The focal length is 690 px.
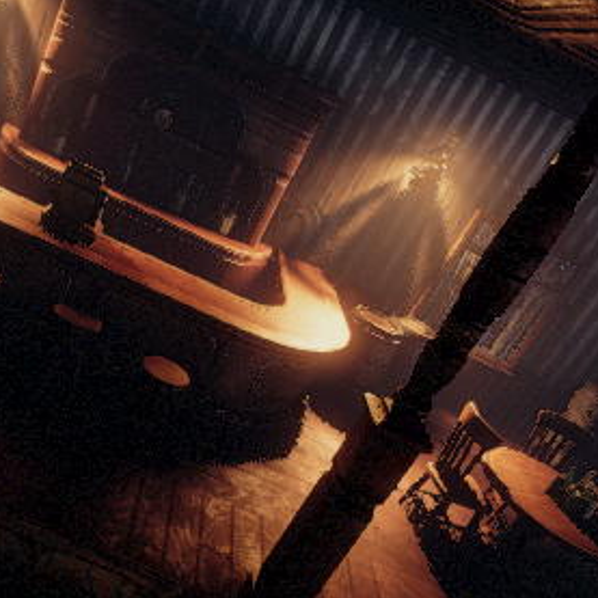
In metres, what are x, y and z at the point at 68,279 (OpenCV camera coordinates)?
(-1.98, -0.16, 5.65)

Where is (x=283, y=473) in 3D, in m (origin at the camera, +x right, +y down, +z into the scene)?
(-0.17, 1.55, 6.07)

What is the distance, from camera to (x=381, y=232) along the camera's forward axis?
872 centimetres

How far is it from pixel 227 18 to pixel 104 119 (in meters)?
1.77

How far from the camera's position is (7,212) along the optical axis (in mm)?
5548

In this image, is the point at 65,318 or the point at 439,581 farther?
the point at 439,581

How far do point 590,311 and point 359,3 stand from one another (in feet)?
15.6

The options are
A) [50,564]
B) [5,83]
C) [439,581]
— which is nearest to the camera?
[50,564]

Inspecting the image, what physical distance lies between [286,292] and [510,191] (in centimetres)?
315

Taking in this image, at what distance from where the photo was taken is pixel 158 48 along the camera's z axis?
7.37 metres

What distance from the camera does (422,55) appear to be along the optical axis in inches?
316

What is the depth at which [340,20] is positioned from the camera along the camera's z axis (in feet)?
25.7

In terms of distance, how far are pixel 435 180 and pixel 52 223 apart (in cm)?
449

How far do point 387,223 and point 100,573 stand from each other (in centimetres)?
583

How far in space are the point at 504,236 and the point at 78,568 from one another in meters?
2.98

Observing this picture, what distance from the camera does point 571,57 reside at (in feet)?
19.3

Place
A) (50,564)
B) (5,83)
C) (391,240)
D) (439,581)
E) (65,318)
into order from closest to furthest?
(50,564), (65,318), (439,581), (5,83), (391,240)

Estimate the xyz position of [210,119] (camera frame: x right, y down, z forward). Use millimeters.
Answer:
(-1072, -2047, 8010)

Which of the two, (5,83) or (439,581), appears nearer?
(439,581)

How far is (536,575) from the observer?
6800 mm

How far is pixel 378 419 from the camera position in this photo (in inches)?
150

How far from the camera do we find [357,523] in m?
4.04
